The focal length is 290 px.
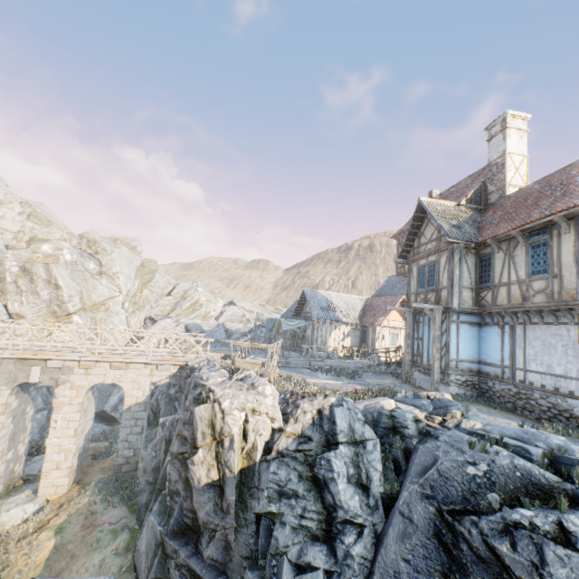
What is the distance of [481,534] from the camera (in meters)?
5.41

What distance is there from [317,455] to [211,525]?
11.7ft

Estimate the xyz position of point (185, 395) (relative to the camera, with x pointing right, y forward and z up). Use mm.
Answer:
(-4557, 12625, -4636)

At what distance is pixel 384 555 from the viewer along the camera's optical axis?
608 cm

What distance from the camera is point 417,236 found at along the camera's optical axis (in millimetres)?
16688

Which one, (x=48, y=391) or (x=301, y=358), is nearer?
(x=301, y=358)

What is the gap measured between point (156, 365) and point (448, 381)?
14.8 meters

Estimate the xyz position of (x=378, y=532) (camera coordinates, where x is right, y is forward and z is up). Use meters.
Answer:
(2.06, 6.68, -5.61)

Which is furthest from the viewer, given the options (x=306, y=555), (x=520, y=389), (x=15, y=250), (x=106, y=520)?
(x=15, y=250)

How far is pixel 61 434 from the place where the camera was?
46.4 ft

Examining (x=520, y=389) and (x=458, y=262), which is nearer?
(x=520, y=389)

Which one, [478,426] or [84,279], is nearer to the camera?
[478,426]

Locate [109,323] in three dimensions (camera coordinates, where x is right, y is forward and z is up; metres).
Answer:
(-19.01, 30.64, -3.59)

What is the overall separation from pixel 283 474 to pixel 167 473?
17.4ft

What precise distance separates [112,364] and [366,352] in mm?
19970

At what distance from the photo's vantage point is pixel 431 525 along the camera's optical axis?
6.03 m

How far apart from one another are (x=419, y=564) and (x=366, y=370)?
499 inches

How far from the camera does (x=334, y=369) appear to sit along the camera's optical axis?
678 inches

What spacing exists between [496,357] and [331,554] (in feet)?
34.7

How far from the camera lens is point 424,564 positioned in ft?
19.0

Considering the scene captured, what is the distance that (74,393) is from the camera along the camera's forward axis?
14.5 metres

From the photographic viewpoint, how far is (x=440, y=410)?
29.5 feet

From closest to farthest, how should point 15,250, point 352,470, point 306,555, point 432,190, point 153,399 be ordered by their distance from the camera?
point 306,555 → point 352,470 → point 432,190 → point 153,399 → point 15,250
